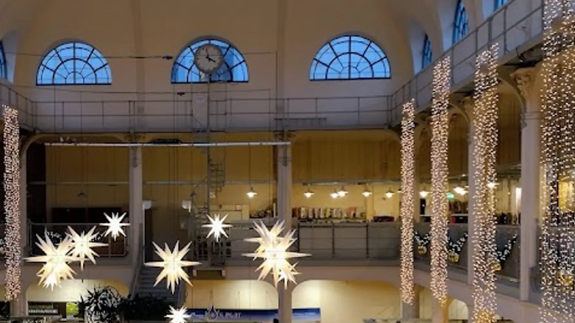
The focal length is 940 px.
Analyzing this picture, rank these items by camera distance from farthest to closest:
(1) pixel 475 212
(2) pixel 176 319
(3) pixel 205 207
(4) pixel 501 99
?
1. (3) pixel 205 207
2. (4) pixel 501 99
3. (1) pixel 475 212
4. (2) pixel 176 319

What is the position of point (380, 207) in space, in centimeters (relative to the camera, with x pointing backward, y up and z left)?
(-2887, -139, -274)

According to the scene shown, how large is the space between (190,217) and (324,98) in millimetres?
4927

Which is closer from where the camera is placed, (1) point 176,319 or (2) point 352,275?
(1) point 176,319

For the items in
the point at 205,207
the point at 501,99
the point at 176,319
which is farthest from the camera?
the point at 205,207

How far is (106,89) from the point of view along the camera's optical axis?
25925 millimetres

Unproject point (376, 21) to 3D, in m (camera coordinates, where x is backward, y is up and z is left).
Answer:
(-26.16, 3.72, -2.33)

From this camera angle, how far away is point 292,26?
26.0 metres

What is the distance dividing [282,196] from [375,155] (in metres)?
4.46

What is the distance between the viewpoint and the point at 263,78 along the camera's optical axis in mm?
26341

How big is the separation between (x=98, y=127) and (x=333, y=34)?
687 cm

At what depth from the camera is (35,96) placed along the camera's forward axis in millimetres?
25890

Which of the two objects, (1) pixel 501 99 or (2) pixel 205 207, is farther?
(2) pixel 205 207

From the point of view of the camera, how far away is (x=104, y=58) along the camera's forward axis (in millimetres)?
25886

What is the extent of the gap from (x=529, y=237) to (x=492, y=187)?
8.07 feet

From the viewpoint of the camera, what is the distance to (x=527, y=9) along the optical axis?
52.1ft

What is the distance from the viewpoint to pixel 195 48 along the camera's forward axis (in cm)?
2491

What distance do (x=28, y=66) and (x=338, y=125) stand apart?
8.69 m

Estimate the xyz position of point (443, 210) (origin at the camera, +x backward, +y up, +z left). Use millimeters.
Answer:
(-17899, -914, -2837)

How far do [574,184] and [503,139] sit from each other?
3.09m

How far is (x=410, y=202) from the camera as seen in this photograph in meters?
21.9

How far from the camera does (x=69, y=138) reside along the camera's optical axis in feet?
86.1

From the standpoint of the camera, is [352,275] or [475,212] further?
[352,275]
